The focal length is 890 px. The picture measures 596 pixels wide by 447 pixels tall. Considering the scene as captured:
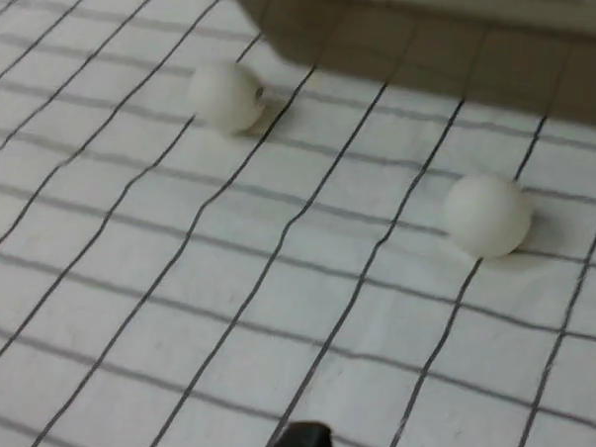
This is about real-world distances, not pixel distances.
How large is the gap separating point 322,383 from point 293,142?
133mm

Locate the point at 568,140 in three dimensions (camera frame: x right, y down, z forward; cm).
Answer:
(12.1, -3.8, 39.2)

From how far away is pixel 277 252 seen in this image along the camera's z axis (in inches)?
15.61

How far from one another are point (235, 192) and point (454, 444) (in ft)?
0.545

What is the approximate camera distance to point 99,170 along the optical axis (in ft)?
1.502

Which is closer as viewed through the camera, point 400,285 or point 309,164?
point 400,285

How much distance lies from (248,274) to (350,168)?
0.227 ft

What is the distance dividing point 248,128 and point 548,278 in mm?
174

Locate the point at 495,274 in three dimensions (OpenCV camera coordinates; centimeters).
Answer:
(8.0, 2.1, 35.9)

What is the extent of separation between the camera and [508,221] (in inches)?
13.99

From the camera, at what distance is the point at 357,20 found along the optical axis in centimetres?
40.0

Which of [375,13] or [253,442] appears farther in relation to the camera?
[375,13]

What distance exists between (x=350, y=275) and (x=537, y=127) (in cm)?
11.2

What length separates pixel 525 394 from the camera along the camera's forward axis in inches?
12.68

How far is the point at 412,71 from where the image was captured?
1.369 ft

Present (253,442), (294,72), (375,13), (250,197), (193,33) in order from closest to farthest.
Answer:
(253,442)
(375,13)
(250,197)
(294,72)
(193,33)

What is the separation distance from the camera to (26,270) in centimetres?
42.8

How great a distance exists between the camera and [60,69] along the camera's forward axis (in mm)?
517

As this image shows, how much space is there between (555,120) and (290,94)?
13.5cm

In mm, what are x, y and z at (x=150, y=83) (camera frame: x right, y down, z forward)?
(-76, -73, 491)

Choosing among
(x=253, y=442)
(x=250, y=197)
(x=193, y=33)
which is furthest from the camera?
(x=193, y=33)

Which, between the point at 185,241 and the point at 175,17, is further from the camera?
the point at 175,17

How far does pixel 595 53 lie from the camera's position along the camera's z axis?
0.340 meters
